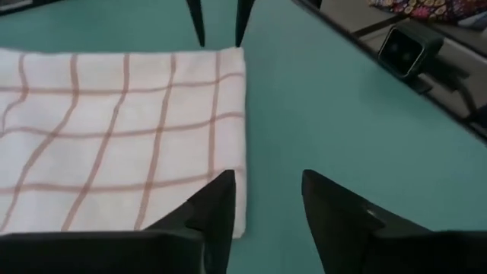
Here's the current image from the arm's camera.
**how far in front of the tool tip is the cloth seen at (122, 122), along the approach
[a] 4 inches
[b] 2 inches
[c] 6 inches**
[c] 6 inches

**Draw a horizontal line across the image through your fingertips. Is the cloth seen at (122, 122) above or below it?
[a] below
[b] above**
[b] above

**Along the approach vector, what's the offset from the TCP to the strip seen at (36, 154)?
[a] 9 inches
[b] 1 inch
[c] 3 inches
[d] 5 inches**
[d] 5 inches

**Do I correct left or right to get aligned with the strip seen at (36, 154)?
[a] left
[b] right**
[a] left

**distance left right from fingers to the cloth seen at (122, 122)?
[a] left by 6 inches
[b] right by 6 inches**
[a] left by 6 inches

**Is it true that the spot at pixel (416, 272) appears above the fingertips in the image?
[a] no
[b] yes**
[a] no

